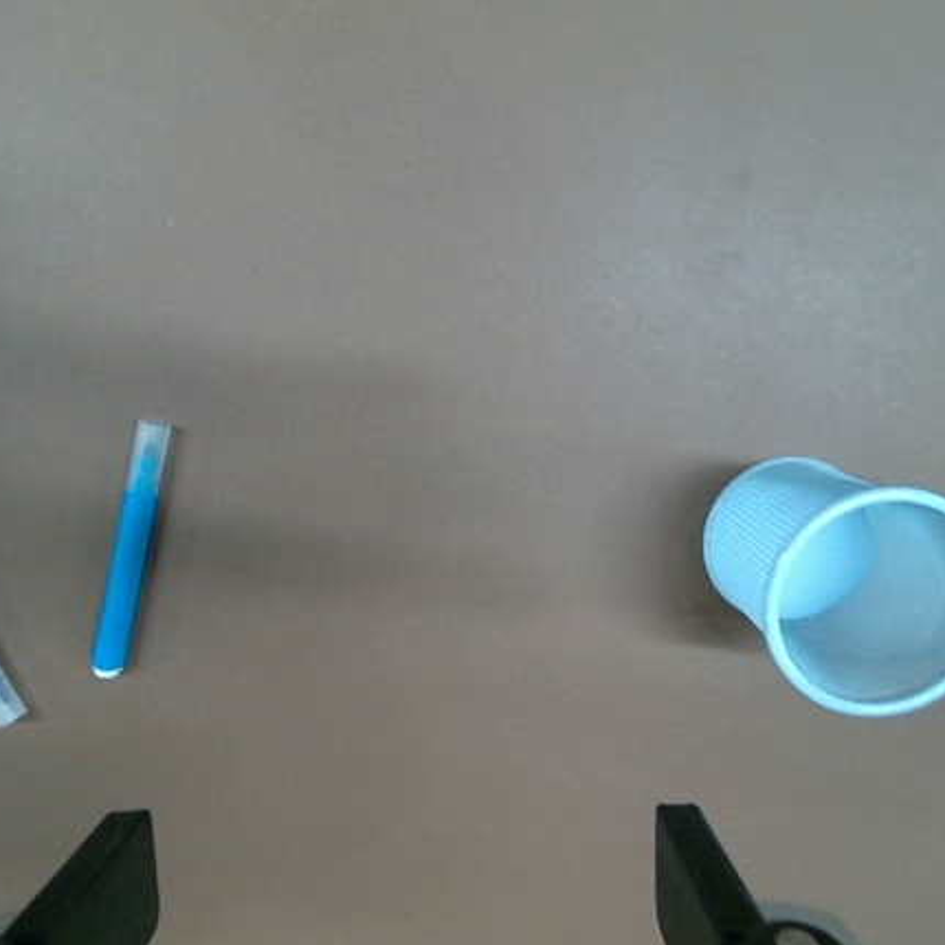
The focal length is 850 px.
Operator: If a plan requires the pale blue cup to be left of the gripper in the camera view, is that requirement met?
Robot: no
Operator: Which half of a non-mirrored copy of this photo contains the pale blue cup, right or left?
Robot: right
